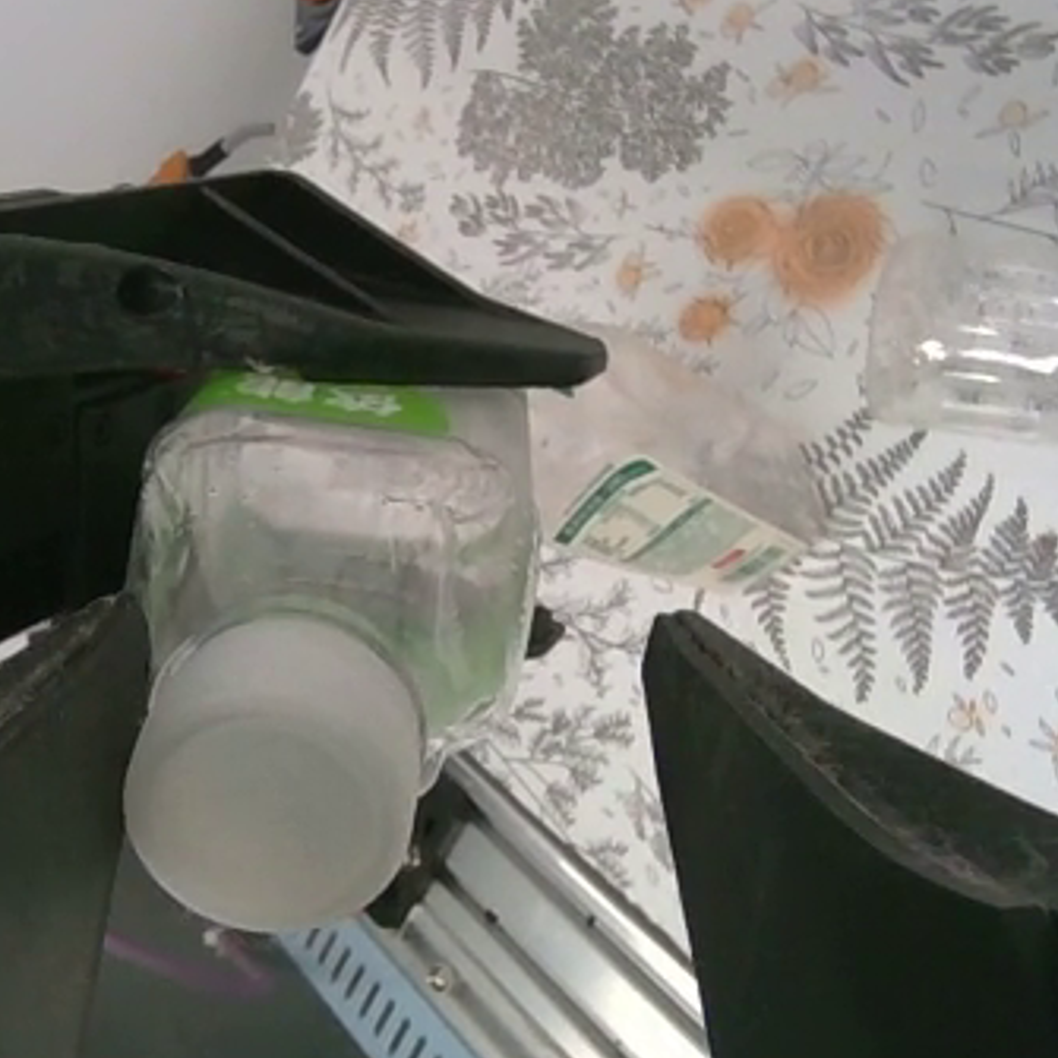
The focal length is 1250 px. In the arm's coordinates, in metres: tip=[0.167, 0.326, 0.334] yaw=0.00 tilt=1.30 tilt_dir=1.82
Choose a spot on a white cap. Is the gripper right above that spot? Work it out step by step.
White cap: pixel (282, 803)
Spot straight below the gripper: (392, 628)
Gap right in the picture: about -0.002 m
Gap up in the picture: about -0.021 m
Picture right, in the arm's axes = (cos(yaw), sin(yaw)) = (cos(0.00), sin(0.00)) = (1.000, 0.000)
Picture up, in the arm's axes = (-sin(yaw), cos(yaw)) = (0.000, 1.000)
Move = gap right * picture right + gap up * picture up = -0.002 * (1.000, 0.000) + (-0.021) * (0.000, 1.000) = (-0.002, -0.021) m
Goal = tip + move = (0.167, 0.326) + (-0.002, -0.021) = (0.165, 0.305) m
Distance to move = sqrt((-0.002)^2 + (-0.021)^2) = 0.021 m
Lined up (within 0.02 m)? 0.021 >= 0.02, so no
